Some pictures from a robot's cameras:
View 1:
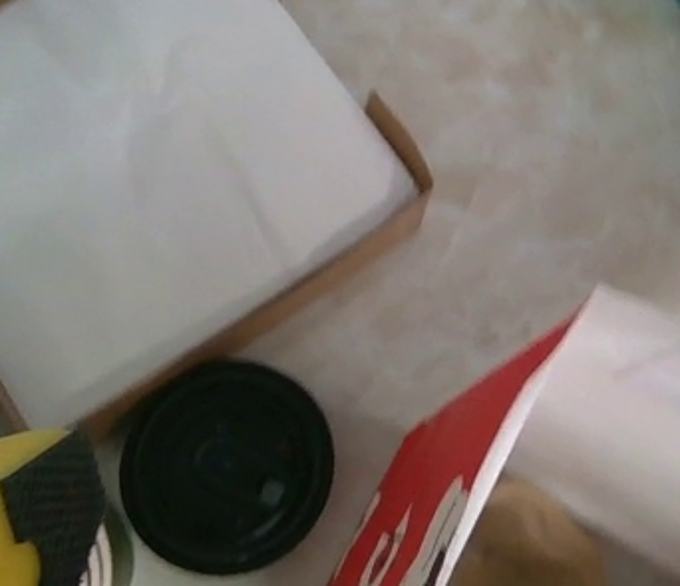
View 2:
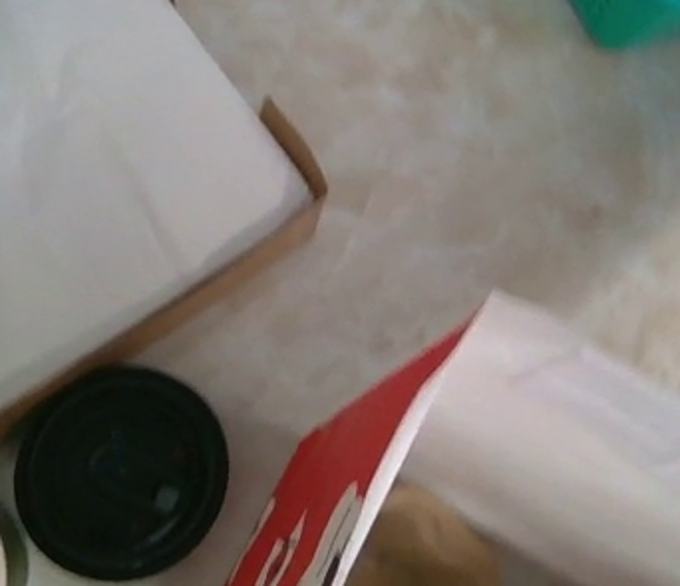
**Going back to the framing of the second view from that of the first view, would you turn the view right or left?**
right

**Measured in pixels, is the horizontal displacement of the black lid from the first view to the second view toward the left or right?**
left

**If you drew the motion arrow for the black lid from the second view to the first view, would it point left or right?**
right

